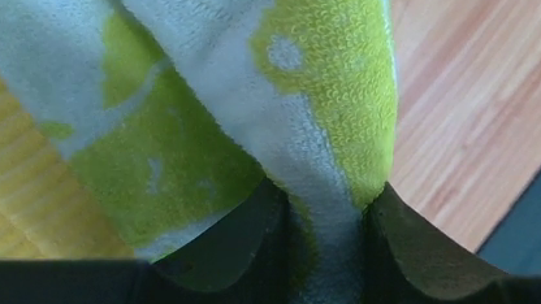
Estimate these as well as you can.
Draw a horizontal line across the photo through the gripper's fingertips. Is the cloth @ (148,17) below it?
No
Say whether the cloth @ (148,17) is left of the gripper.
Yes
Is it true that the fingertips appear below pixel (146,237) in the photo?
No
